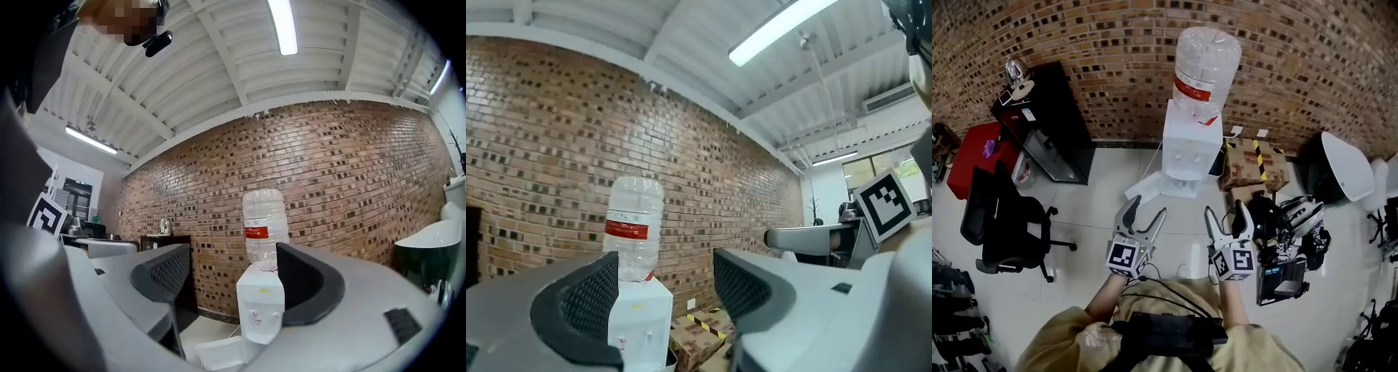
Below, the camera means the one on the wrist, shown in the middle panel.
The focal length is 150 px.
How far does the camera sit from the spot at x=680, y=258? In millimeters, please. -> 1164mm.
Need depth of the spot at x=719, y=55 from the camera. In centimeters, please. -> 140.4cm.
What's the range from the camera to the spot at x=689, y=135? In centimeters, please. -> 144.5cm.
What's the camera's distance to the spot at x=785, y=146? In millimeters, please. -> 3165mm.
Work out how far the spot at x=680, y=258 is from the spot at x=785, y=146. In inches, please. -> 127.1in.
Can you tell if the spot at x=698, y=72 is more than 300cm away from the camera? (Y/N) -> N.
